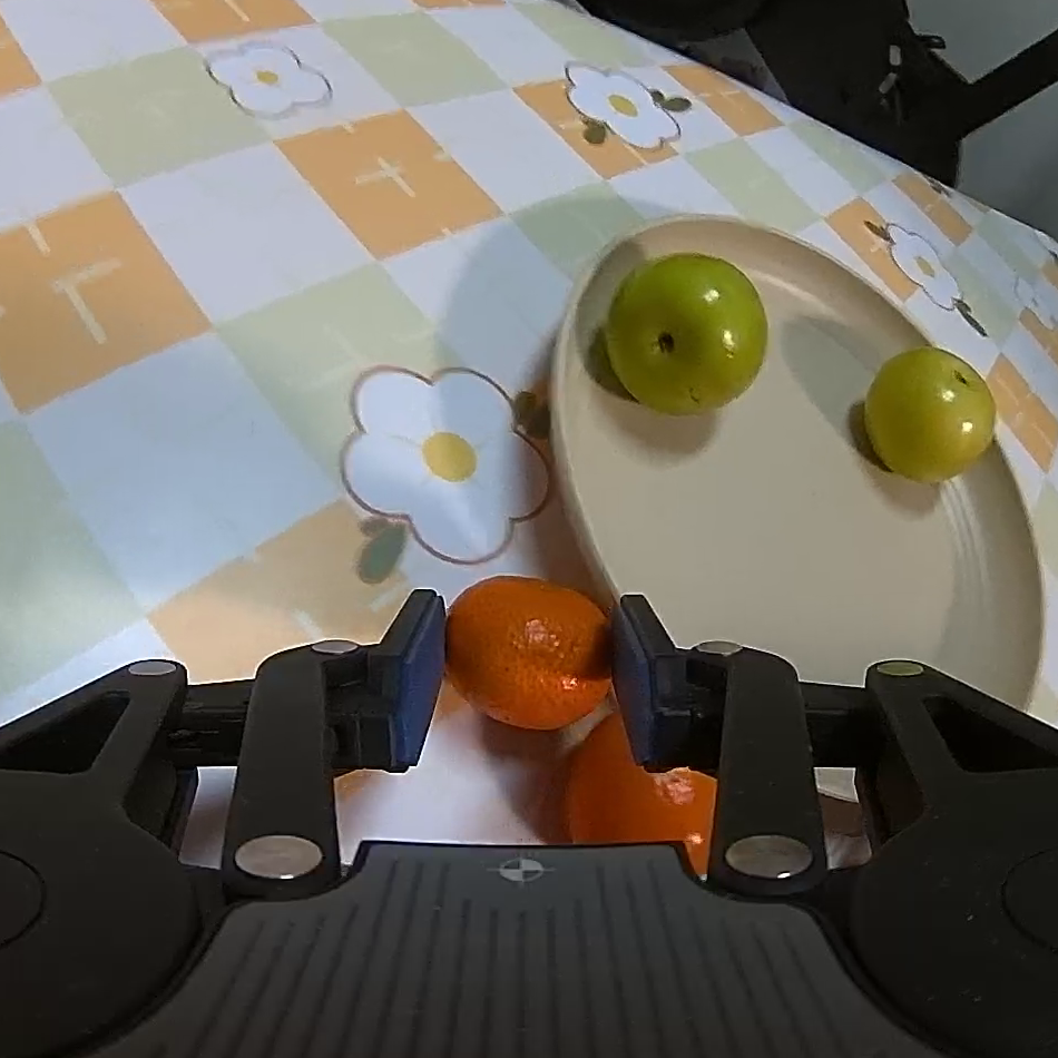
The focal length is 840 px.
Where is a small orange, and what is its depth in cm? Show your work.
Position in the image: (527, 666)
Opposite edges: (529, 578), (529, 731)
Apparent size = 731 - 578 = 153 px
True size ~ 2.9 cm
Distance from the camera = focal length * true size / apparent size = 840 * 2.9 / 153 = 15.9 cm
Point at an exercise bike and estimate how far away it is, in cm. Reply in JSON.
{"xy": [846, 43], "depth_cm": 106.6}
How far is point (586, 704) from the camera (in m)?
0.149
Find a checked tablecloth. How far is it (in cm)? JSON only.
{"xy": [96, 165], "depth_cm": 20.9}
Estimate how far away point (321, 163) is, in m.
0.246
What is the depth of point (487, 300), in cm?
24.5
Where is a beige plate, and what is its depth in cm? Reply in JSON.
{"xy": [764, 555], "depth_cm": 23.4}
